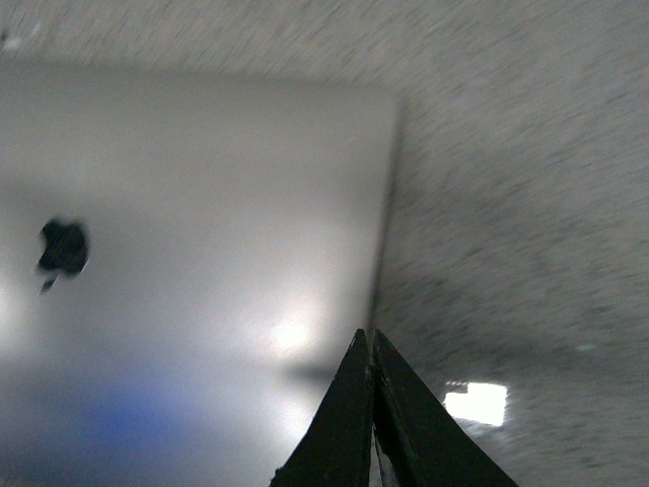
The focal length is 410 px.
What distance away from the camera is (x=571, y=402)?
0.548ft

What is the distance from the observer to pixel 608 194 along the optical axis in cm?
17.4

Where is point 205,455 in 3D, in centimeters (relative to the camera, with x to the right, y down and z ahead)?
(-5.0, 8.6, 16.7)

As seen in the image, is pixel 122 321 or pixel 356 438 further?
pixel 122 321

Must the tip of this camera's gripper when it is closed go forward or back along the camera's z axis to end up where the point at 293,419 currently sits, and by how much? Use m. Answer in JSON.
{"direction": "forward", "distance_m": 0.063}

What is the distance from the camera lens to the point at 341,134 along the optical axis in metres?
0.18

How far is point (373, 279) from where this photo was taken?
0.18 m

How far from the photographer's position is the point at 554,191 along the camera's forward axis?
0.18 metres

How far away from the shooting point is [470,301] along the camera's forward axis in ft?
0.58

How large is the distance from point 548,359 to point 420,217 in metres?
0.08

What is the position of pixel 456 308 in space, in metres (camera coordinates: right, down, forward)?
(0.058, 0.027, 0.178)

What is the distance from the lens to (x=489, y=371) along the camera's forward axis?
17.4 centimetres

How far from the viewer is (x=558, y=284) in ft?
0.57

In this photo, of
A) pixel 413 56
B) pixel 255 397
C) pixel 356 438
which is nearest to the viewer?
pixel 356 438

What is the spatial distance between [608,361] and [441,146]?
0.12 meters

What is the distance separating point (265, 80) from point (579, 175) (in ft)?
0.50

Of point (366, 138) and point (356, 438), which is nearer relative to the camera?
point (356, 438)

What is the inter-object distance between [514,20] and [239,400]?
0.21 m

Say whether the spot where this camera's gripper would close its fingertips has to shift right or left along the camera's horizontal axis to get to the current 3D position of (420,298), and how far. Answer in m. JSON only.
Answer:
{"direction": "right", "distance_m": 0.034}

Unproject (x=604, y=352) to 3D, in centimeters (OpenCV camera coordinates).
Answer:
(11.7, 4.3, 16.7)

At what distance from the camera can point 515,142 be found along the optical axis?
0.18 metres

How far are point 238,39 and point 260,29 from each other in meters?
0.01

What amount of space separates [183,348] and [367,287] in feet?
0.28

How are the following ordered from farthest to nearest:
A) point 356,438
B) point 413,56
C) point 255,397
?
point 413,56 > point 255,397 > point 356,438

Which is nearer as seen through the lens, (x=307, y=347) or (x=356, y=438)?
(x=356, y=438)

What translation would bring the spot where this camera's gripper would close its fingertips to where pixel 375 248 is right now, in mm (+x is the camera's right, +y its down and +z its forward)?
(14, -23, 74)

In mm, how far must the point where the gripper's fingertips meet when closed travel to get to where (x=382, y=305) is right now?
81
